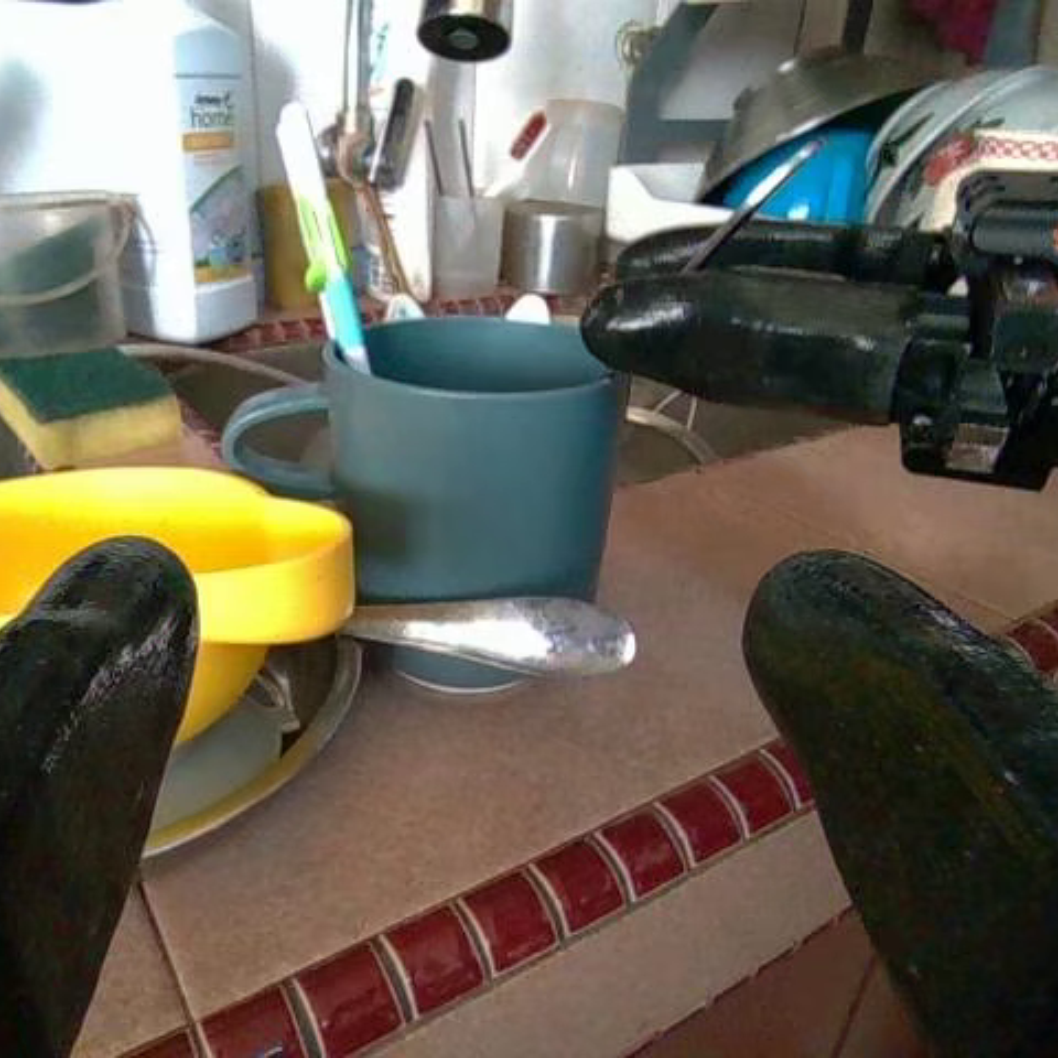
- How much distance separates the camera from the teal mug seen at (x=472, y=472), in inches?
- 8.6in.
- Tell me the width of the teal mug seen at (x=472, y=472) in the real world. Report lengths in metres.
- 0.103m.
